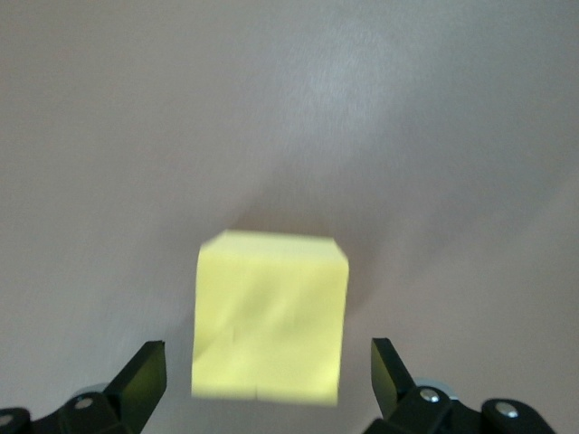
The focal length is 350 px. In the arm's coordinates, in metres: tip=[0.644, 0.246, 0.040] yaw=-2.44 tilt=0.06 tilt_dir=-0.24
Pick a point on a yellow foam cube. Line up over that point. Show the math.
Yellow foam cube: pixel (270, 316)
Going straight down, the gripper lands at: (268, 345)
Offset right in the picture ≈ 0.002 m
Offset up in the picture ≈ 0.021 m
Picture right, in the arm's axes = (cos(yaw), sin(yaw)) = (cos(-2.44), sin(-2.44)) = (-0.764, -0.645)
Picture up, in the arm's axes = (-sin(yaw), cos(yaw)) = (0.645, -0.764)
Move = offset right * picture right + offset up * picture up = 0.002 * (-0.764, -0.645) + 0.021 * (0.645, -0.764) = (0.012, -0.017) m
New position = tip + move = (0.644, 0.246) + (0.012, -0.017) = (0.656, 0.229) m
Length of the move = sqrt(0.012^2 + (-0.017)^2) = 0.021 m
Lined up already (within 0.02 m)? 0.021 >= 0.02, so no
